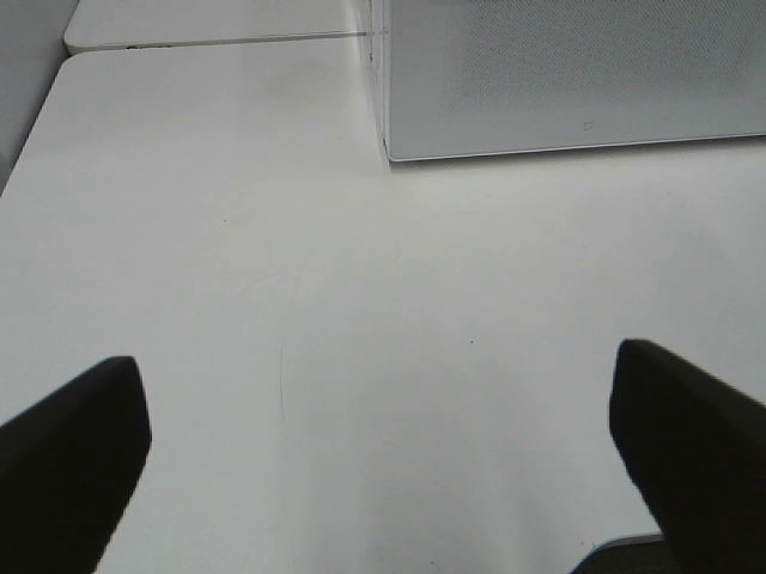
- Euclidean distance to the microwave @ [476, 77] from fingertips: 39.6 cm
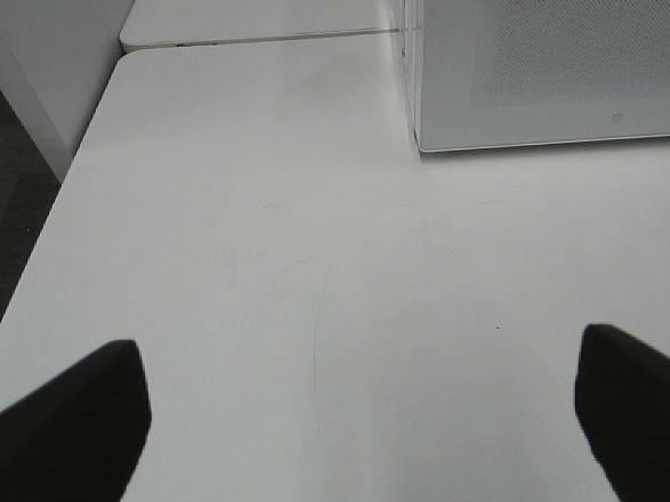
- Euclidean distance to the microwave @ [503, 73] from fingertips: 38.6 cm
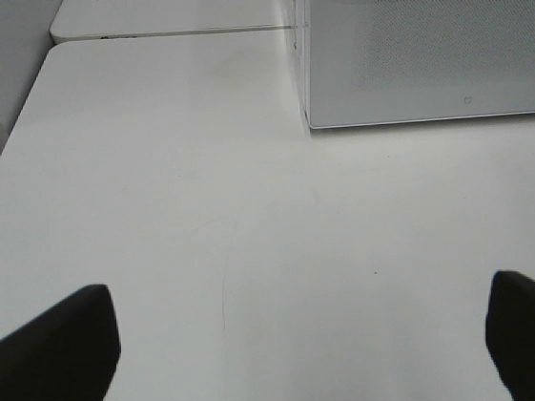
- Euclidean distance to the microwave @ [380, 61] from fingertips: 39.7 cm
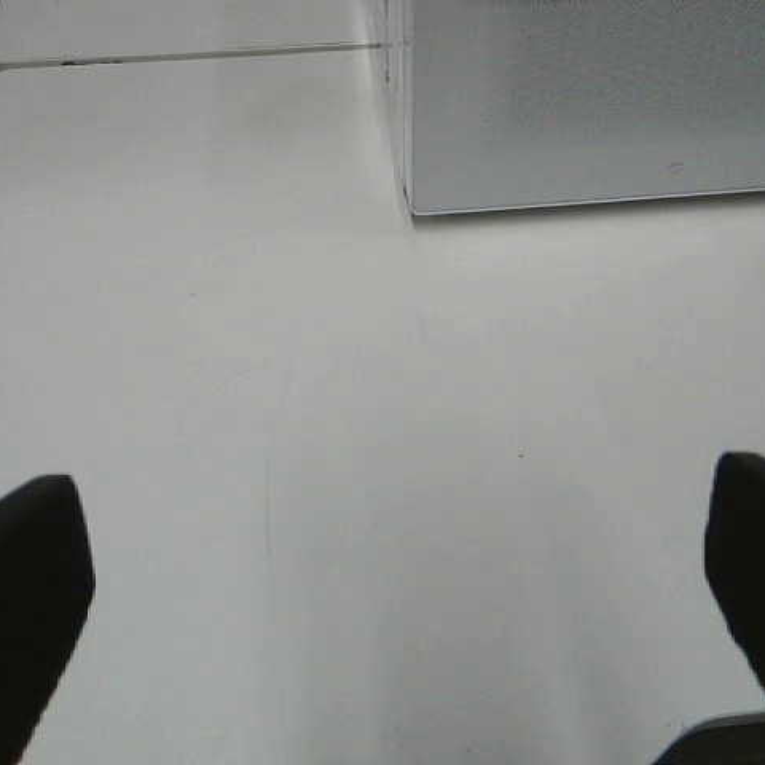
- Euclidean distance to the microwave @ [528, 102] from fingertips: 39.6 cm
